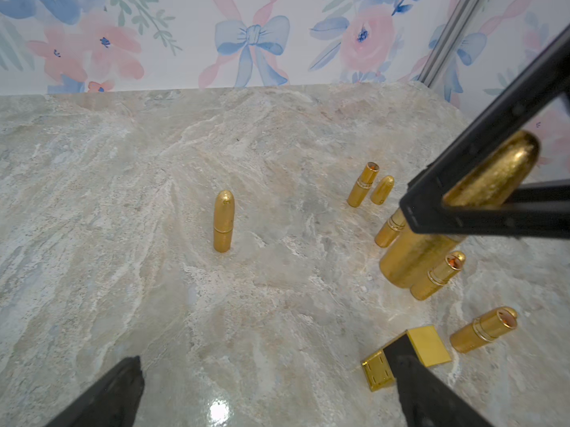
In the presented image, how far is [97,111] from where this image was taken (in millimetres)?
378

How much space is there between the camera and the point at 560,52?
7.4 cm

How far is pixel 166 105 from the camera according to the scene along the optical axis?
424 mm

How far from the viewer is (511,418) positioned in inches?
9.58

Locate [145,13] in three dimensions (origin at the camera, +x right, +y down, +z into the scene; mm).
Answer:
(-209, -279, 392)

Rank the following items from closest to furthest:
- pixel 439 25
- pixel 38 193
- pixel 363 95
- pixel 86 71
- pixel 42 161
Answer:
1. pixel 38 193
2. pixel 42 161
3. pixel 86 71
4. pixel 363 95
5. pixel 439 25

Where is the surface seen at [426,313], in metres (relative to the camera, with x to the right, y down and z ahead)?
(0.146, 0.098, 0.290)

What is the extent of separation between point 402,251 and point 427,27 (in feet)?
2.362

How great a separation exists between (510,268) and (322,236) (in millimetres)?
249

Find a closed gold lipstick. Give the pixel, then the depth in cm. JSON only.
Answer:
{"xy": [222, 227], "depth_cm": 25.3}

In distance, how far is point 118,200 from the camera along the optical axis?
29.2 cm

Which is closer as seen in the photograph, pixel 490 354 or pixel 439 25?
pixel 490 354

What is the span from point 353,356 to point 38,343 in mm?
255

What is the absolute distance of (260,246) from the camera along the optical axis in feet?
0.973

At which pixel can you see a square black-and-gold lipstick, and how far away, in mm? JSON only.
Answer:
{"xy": [429, 344], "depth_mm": 186}

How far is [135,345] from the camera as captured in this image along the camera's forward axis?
21.0 centimetres

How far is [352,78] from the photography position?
651mm

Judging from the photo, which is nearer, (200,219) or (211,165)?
(200,219)

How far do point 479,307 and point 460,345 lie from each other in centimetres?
6.8
